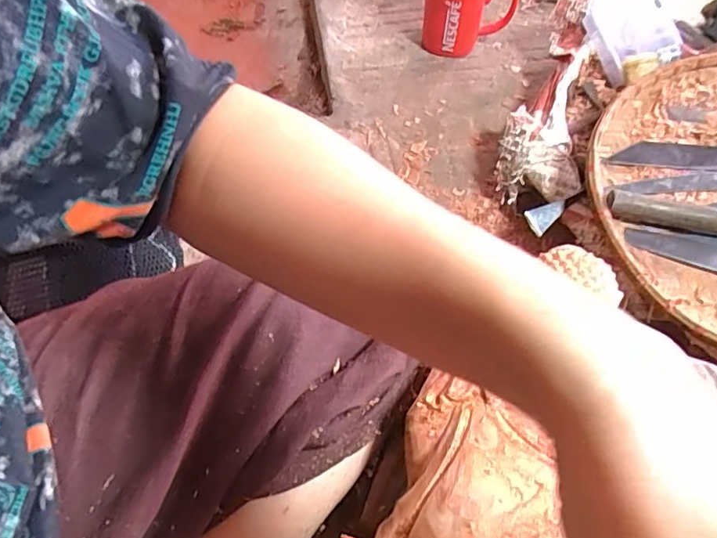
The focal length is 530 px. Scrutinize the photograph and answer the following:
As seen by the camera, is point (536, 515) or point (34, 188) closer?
point (34, 188)

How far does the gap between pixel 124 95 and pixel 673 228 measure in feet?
1.348

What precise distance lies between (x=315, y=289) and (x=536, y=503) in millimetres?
139

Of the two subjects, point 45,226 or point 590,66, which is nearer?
point 45,226

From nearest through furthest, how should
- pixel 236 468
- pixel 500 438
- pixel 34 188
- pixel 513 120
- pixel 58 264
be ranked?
1. pixel 34 188
2. pixel 500 438
3. pixel 236 468
4. pixel 58 264
5. pixel 513 120

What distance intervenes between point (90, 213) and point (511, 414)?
222 mm

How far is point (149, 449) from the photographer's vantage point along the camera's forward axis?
30.0 centimetres

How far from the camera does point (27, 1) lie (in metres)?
0.167

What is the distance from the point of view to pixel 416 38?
71.4 cm

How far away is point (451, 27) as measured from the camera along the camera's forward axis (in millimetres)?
650

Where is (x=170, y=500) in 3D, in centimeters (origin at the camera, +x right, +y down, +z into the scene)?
(-10.8, 13.2, 30.4)

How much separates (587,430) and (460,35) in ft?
2.121

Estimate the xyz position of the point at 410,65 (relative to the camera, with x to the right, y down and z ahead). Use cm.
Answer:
(6.8, -26.7, 68.7)

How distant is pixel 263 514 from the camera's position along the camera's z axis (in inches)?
12.21

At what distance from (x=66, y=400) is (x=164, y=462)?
0.242ft

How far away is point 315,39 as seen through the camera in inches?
29.96

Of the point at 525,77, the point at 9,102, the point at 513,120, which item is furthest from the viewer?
the point at 525,77

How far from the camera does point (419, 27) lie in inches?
28.61

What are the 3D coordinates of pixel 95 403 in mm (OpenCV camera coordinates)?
(-155, 79, 311)

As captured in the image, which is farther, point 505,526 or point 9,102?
point 505,526

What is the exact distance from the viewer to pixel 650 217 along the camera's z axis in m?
0.423

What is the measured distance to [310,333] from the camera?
318 millimetres

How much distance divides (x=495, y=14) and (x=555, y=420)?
755 mm
